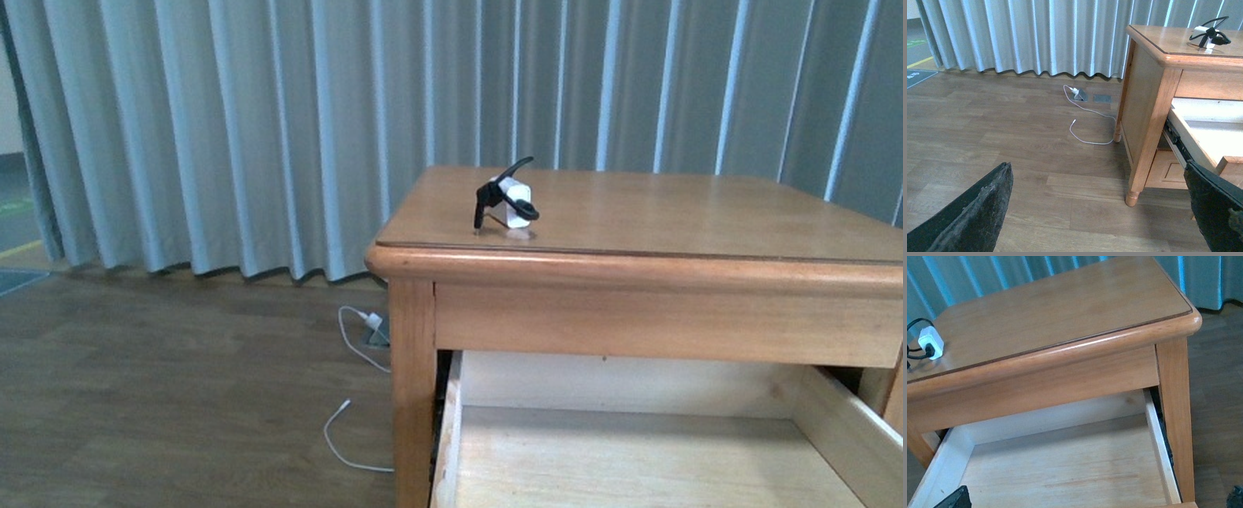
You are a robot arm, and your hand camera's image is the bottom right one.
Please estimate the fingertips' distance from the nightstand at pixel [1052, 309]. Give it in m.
0.443

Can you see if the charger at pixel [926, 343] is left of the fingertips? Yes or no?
yes

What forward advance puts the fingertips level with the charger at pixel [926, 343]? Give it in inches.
14.7

